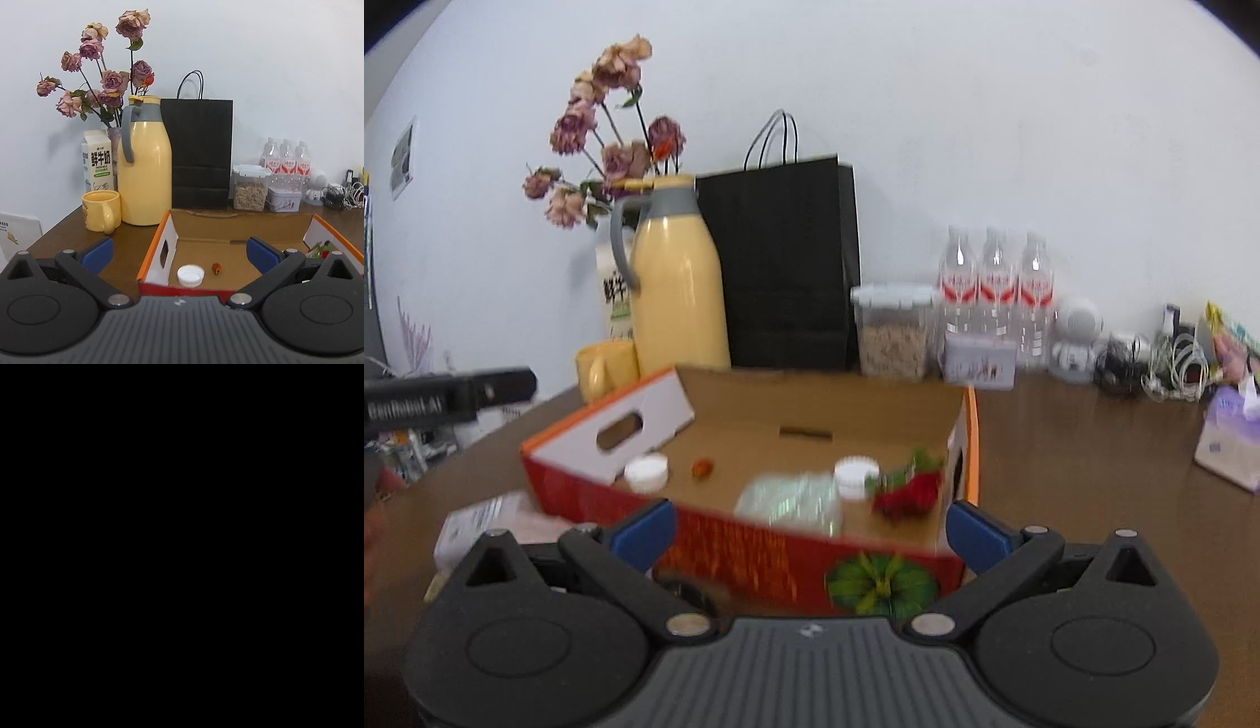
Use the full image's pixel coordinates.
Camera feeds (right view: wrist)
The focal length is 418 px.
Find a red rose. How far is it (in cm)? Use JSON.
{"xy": [910, 493], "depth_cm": 28.3}
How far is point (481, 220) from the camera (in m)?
0.902
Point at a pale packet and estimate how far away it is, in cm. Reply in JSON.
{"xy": [490, 518], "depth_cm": 23.5}
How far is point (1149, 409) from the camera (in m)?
0.458
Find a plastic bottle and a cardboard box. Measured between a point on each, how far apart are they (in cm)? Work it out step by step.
Plastic bottle: at (793, 499), depth: about 24.6 cm
Cardboard box: at (756, 538), depth: about 20.6 cm
Gap across the image: about 2.1 cm
Depth gap = 24.6 - 20.6 = 4.0 cm
Distance = sqrt(gap across the image^2 + depth gap^2) = sqrt(2.1^2 + 4.0^2) = 4.5 cm
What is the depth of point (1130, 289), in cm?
54.3
